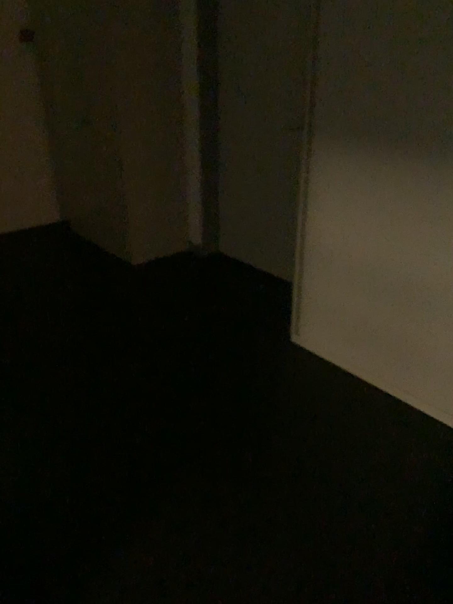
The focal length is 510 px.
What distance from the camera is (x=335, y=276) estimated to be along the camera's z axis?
2.38m

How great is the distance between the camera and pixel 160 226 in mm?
3781

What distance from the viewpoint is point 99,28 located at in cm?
313

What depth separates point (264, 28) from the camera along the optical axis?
2951mm

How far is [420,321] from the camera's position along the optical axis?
2080 mm

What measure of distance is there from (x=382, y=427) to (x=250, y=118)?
6.88 feet

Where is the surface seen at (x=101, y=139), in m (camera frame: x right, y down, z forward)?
(-0.86, -1.08, 3.52)

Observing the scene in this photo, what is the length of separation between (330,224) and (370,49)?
0.72 metres

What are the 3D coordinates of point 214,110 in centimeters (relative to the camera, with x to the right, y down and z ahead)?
(-7, -126, 346)

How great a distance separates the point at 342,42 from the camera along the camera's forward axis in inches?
78.7

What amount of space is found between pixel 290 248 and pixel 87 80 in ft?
5.81

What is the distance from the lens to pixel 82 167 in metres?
3.88

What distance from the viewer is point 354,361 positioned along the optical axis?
2.42 meters

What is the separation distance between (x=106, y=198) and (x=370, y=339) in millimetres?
2274

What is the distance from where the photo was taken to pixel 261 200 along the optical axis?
3400mm

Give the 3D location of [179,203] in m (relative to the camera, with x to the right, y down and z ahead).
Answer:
(-0.34, -0.69, 3.80)

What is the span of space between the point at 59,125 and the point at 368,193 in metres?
2.87

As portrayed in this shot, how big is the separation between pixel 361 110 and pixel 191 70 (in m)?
1.74
